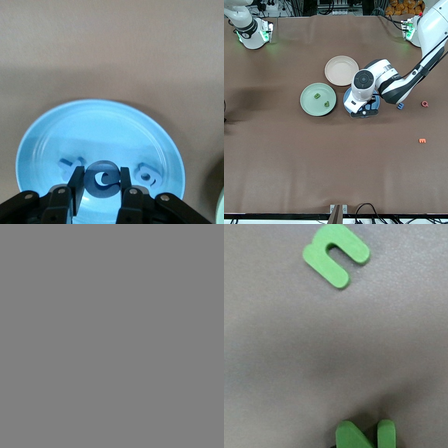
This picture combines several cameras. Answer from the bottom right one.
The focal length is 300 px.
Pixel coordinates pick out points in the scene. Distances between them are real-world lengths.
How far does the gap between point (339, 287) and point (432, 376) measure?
0.061 metres

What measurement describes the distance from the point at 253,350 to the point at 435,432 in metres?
0.099

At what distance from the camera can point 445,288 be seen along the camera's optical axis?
0.448 ft

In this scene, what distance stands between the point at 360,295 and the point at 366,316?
1.0 cm

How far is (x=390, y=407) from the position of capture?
0.146 metres

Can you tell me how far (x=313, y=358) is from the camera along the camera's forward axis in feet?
0.489

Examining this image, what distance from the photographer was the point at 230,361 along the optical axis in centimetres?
15.5

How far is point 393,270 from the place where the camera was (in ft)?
0.457

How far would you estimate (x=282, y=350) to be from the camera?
5.94 inches

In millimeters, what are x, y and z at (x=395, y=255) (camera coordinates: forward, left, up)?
(138, -28, 37)

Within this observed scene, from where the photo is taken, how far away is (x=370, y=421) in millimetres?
149

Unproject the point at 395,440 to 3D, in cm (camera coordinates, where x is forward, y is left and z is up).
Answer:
(14.0, -2.9, -5.1)

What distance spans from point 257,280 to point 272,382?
4.9 centimetres

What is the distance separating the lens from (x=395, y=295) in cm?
14.0

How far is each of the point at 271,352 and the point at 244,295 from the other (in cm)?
2.9

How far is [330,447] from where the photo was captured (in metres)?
0.153

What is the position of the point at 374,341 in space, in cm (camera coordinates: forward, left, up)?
(14.4, -1.9, -0.3)

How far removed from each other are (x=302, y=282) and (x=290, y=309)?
0.014m
